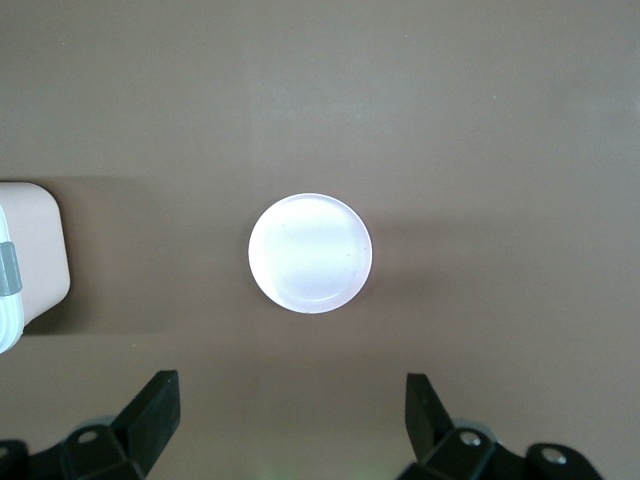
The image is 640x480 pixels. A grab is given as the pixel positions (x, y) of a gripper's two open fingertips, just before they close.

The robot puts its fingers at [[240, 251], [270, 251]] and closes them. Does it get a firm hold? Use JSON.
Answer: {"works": true}

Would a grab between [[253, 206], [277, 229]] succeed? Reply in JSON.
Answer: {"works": true}

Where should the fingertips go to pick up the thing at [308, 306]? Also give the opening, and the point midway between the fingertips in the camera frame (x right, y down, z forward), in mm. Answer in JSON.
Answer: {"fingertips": [[351, 266], [373, 273]], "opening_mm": 35, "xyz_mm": [62, 43, 594]}

